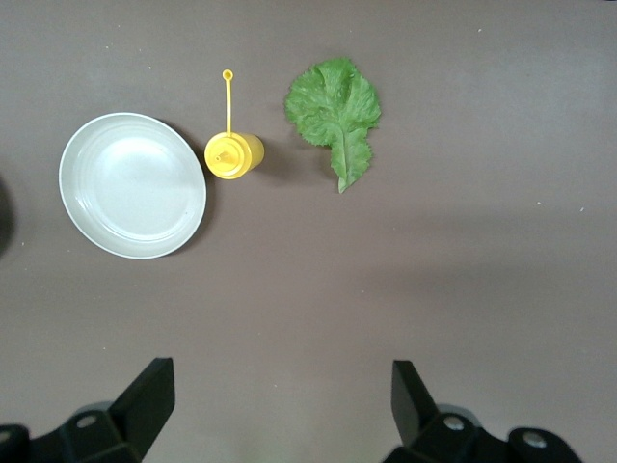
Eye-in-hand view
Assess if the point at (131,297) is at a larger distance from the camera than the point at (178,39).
Yep

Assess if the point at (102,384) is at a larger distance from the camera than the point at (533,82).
Yep

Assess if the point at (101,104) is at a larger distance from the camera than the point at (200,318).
Nope

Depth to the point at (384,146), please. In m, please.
0.513 m

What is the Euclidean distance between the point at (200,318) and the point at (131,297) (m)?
0.108 m

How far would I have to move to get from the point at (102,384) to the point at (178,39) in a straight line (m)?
0.540 m

